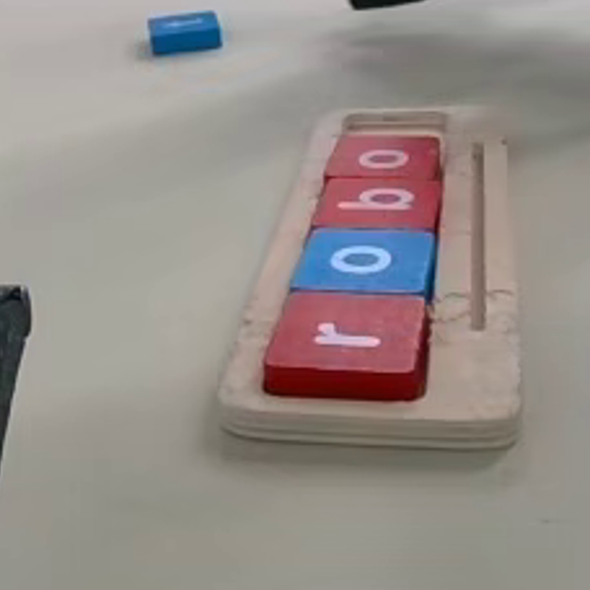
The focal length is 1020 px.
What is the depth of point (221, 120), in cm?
35.5
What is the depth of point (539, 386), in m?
0.210
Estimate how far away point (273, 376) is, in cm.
20.4
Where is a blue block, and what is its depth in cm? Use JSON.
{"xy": [342, 260], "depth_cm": 23.9}
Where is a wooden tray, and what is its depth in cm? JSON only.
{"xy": [469, 407], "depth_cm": 19.4}
